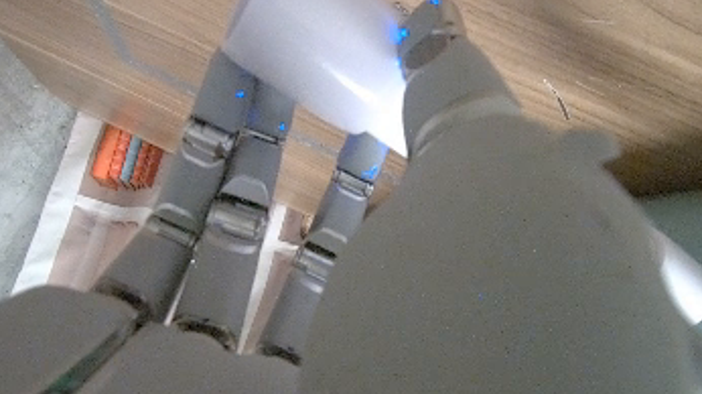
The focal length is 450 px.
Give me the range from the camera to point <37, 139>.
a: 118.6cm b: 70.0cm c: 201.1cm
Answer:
b
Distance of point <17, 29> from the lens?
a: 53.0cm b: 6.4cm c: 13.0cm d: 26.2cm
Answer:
a
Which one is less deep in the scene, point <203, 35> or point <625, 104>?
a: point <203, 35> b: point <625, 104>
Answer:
b
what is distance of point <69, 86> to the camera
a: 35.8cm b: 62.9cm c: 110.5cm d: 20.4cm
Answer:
b
